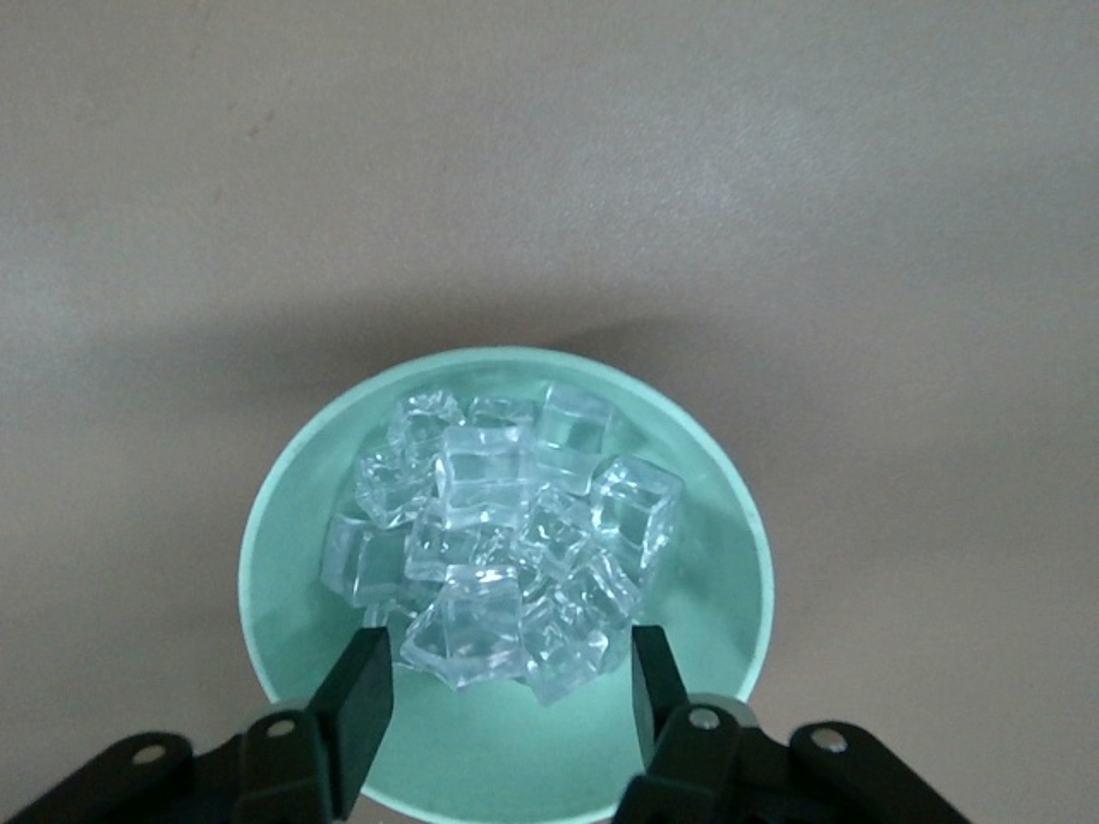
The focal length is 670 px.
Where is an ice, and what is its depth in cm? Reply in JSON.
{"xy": [574, 421], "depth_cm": 19.2}
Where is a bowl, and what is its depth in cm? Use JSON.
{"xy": [478, 754], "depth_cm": 20.0}
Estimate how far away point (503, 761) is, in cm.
19.9
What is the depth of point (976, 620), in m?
0.226
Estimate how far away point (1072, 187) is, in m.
0.193
